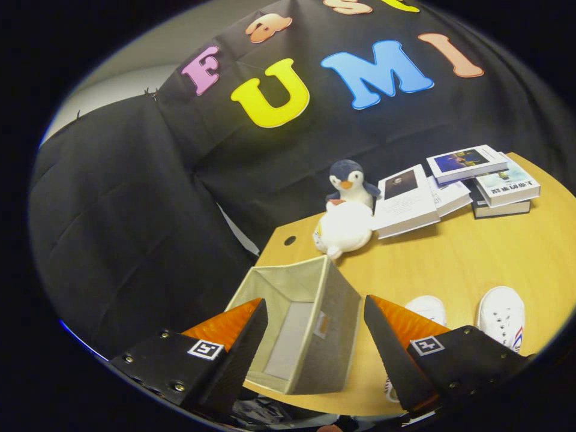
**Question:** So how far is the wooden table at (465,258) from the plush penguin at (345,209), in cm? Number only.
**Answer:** 32.8

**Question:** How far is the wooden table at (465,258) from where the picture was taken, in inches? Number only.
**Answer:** 10.2

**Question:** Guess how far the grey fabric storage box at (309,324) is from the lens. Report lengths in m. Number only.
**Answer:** 0.202

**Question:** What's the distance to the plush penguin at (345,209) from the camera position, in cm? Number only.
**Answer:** 49.8

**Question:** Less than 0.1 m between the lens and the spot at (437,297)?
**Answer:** No.

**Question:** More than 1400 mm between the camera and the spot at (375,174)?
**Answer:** No.

